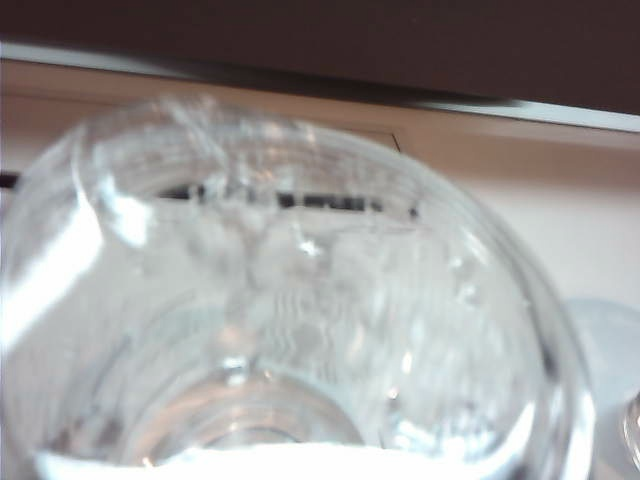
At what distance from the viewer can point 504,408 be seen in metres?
0.186

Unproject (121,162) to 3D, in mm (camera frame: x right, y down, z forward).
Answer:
(-111, -42, 244)

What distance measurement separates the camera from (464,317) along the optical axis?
21.8 centimetres

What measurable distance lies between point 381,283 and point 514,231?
0.349ft

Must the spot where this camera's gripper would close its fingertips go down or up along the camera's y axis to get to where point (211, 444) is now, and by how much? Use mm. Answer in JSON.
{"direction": "down", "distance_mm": 30}

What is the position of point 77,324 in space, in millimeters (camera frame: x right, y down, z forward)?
(-97, 32, 176)

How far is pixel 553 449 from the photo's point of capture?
0.177 metres

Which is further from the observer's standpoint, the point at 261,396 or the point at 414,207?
the point at 414,207

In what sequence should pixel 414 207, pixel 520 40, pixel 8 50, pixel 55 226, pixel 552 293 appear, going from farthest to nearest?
pixel 520 40 > pixel 8 50 > pixel 414 207 > pixel 552 293 > pixel 55 226

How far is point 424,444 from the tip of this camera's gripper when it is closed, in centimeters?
9.4

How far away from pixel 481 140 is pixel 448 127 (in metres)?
0.028

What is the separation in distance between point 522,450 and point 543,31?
12.05 inches

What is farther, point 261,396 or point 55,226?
point 55,226

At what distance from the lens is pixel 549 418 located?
18.7cm

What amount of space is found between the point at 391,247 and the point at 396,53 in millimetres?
176

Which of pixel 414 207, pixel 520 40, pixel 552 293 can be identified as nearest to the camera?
pixel 552 293

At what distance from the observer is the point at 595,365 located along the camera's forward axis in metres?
0.212

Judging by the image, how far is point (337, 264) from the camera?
0.228 meters

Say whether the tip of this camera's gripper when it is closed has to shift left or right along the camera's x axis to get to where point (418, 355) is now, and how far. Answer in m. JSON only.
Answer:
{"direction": "right", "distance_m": 0.048}

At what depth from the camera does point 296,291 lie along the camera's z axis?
210 millimetres

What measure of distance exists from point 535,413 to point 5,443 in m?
0.192

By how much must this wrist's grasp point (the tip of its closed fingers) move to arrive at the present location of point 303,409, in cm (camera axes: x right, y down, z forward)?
(0.0, 2.5, 7.4)

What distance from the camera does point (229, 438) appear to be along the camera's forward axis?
0.511ft

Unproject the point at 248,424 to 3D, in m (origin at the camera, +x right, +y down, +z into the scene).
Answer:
(-0.028, 0.065, 0.161)

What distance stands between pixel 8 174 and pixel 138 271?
0.098m

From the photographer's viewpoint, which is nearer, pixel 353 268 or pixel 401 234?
pixel 353 268

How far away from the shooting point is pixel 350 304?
0.692ft
